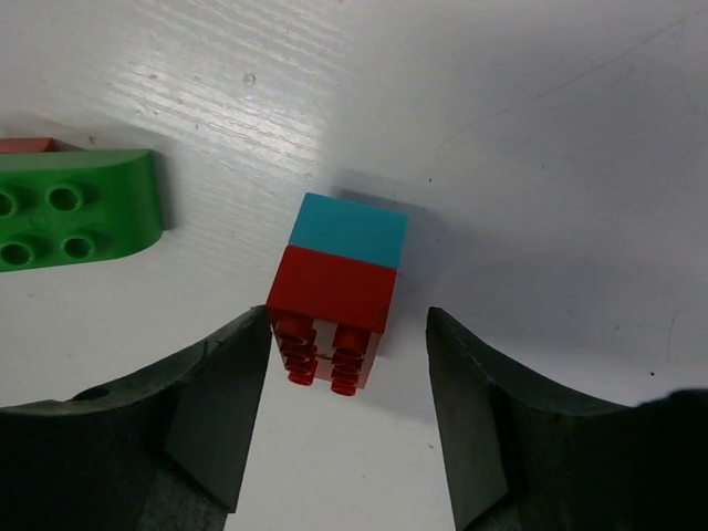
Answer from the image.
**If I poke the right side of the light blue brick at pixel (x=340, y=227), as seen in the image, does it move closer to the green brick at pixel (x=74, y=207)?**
yes

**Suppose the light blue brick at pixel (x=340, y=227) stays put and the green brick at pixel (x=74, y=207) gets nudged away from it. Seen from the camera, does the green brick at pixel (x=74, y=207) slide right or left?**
left

